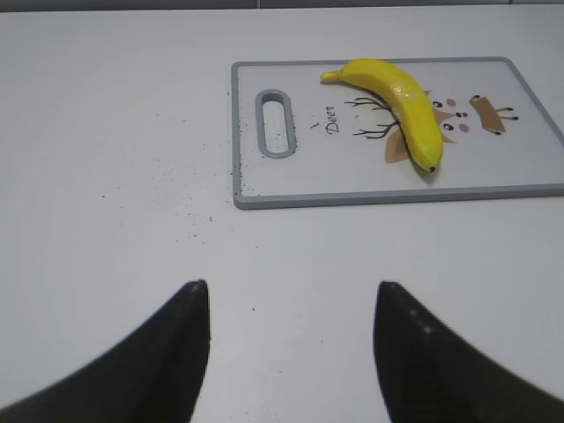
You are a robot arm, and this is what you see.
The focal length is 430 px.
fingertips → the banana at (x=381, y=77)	41.8 cm
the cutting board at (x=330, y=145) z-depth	46.0 cm
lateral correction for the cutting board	Right 4.5 cm
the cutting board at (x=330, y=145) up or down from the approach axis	Down
